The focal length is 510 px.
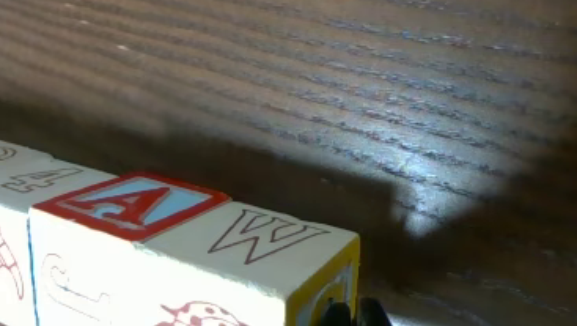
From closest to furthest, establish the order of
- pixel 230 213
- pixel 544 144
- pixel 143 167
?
pixel 544 144 < pixel 230 213 < pixel 143 167

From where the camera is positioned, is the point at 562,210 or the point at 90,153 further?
the point at 90,153

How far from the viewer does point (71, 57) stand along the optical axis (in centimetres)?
13.3

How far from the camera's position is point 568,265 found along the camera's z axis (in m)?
0.08

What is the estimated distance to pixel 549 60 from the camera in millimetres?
76

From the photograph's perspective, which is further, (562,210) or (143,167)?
(143,167)

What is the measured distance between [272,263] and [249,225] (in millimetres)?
15

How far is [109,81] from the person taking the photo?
12.8cm

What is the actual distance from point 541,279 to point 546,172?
19 mm

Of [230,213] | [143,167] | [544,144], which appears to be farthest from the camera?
[143,167]

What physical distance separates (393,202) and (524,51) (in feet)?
0.12

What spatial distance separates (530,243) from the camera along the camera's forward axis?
8.4 centimetres

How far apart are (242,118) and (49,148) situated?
2.60 inches

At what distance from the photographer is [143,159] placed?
0.13m

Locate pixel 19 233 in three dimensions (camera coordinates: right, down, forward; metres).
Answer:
(-0.054, 0.014, 0.108)

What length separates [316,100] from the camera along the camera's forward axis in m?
0.10

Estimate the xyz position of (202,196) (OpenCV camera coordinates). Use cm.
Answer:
(-1.8, 0.7, 11.4)

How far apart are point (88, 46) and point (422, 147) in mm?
86

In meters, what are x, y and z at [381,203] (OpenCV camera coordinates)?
(0.018, 0.008, 0.097)

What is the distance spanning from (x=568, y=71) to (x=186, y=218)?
74 mm

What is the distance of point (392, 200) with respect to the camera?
9.6cm

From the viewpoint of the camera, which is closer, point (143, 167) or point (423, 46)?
point (423, 46)

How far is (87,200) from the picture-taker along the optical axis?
0.11m
